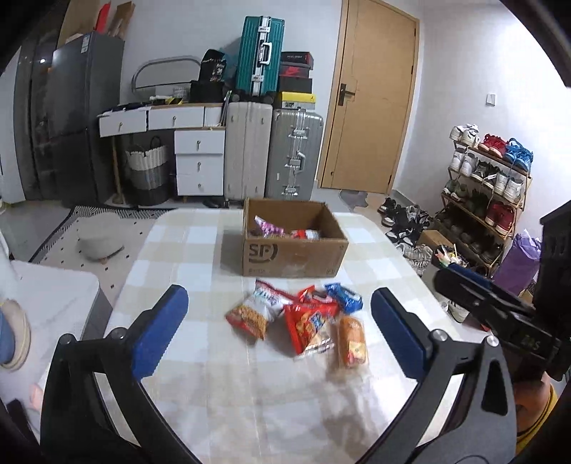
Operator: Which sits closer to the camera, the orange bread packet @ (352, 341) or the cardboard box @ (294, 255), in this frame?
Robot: The orange bread packet
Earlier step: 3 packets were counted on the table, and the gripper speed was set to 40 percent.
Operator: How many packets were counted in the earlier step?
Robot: 3 packets
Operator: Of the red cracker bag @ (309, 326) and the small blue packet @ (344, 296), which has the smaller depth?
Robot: The red cracker bag
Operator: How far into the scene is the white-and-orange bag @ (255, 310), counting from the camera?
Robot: 37cm
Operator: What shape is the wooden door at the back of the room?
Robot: A tall rectangle
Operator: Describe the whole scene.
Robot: A gripper with blue and black fingers reaches over a white table that holds an open cardboard box and several colourful packets. Behind the table are suitcases, white drawers and a wooden door. A rack full of shoes stands on the right.
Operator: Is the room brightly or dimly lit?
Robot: Brightly lit
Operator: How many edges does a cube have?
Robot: 12 edges
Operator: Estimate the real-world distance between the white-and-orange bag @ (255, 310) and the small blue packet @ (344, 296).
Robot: 19cm
